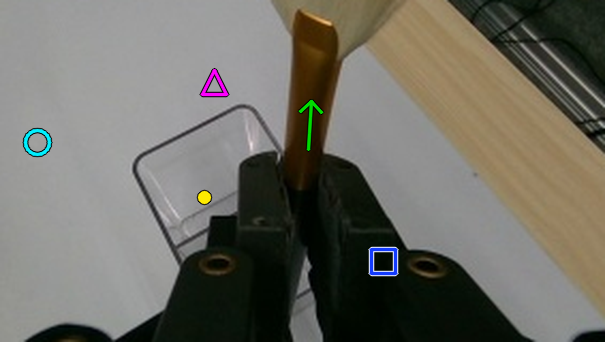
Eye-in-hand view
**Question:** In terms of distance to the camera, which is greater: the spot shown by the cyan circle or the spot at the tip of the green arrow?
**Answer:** My answer is the spot shown by the cyan circle.

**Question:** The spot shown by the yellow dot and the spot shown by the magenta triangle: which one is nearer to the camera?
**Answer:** The spot shown by the yellow dot is closer.

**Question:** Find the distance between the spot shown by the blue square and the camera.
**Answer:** Close to 7.5 cm.

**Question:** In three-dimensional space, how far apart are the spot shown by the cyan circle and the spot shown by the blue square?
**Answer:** Approximately 30.6 cm.

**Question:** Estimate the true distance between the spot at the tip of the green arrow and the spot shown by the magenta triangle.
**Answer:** ~26.1 cm

